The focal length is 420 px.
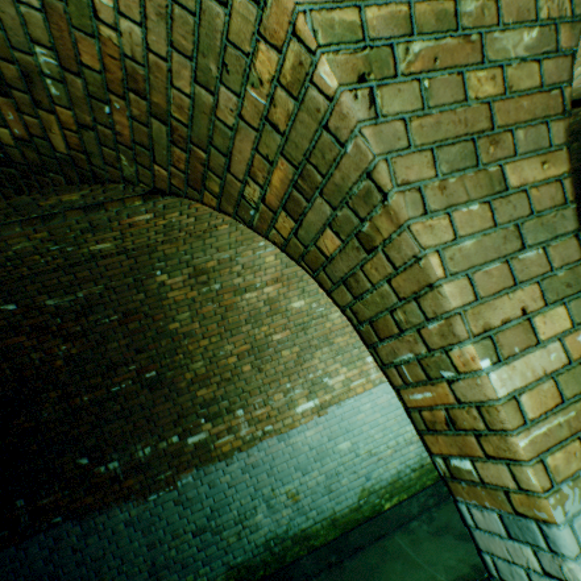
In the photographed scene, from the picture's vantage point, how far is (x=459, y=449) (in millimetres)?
1413

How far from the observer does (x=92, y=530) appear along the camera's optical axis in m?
4.90

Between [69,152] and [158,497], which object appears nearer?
[69,152]

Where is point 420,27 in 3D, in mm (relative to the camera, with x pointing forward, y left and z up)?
(1189, -348, 702)

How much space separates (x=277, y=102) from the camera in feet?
4.25

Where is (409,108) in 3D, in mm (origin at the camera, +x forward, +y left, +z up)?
(1198, -323, 493)

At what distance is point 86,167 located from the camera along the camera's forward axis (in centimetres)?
229

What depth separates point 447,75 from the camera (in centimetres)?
124

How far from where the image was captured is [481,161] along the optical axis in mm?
1300

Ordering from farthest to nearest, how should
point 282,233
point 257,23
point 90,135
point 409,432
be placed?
point 409,432 → point 90,135 → point 282,233 → point 257,23

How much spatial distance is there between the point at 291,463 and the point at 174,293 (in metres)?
2.88

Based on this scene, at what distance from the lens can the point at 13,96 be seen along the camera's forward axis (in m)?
1.90

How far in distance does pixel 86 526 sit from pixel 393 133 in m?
5.69

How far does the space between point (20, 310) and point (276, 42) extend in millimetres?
4323

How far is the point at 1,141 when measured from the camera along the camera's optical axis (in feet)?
7.26

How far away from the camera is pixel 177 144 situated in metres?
1.79

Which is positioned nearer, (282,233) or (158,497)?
(282,233)

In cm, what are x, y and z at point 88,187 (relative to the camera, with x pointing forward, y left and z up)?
(307, 146, 74)

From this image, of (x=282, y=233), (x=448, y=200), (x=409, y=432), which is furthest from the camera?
(x=409, y=432)

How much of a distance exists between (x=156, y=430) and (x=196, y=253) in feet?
7.89

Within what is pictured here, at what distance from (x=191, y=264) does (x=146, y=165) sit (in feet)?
9.96

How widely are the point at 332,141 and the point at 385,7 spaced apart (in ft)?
1.12
